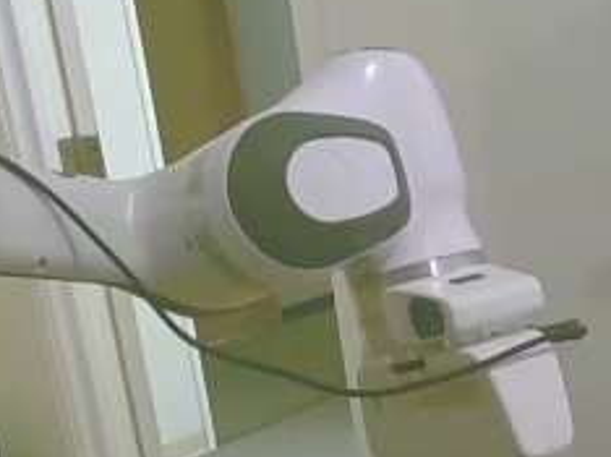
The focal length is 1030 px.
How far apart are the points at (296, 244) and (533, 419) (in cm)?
15.7
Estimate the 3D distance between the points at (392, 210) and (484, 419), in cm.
12.7
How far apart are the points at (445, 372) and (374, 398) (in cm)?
10.7
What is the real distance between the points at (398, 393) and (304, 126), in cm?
20.0
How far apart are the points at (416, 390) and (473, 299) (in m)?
0.11
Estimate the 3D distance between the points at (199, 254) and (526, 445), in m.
0.21
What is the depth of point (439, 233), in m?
0.60
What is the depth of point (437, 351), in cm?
58.5
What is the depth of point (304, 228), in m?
0.53
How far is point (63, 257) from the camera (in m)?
0.57
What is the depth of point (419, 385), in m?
0.64
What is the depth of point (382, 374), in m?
0.68
